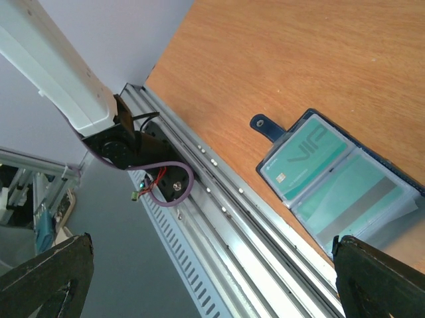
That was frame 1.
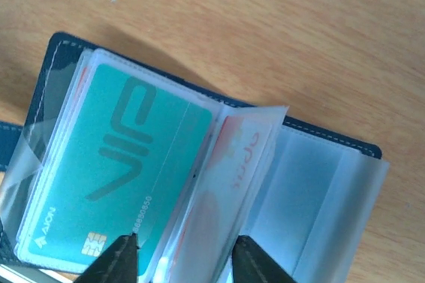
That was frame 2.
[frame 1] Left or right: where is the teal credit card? Right.
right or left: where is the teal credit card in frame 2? Left.
